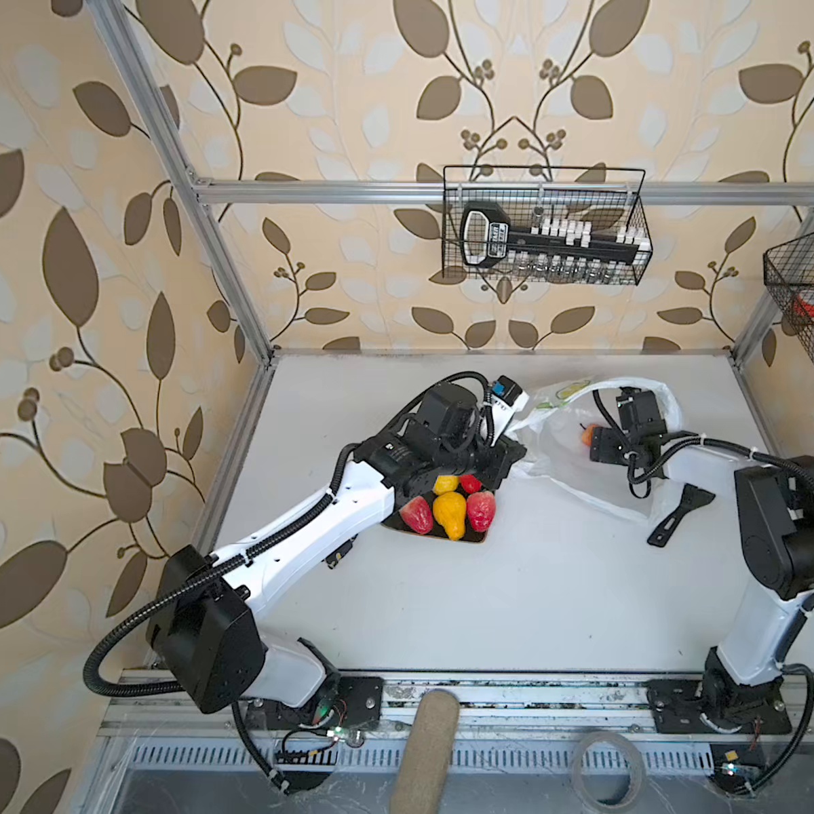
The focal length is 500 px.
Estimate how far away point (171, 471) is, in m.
0.914
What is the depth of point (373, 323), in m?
1.206
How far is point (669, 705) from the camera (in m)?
0.748
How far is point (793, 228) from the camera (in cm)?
100.4
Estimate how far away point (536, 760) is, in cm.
71.1
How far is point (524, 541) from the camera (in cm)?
91.0
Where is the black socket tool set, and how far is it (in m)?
(570, 248), 0.838 m
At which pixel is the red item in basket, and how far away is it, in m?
(810, 303), 0.892 m
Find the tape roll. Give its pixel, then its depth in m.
(635, 762), 0.697 m
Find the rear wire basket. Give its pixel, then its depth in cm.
(489, 233), 85.0 cm
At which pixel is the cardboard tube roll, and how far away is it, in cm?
(424, 761), 67.9 cm
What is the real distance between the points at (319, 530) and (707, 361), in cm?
105.5
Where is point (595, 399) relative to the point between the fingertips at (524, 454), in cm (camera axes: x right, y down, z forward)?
12.2, -8.5, 5.5
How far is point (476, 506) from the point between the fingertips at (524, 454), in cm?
19.6
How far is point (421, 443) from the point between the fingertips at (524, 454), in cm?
22.2
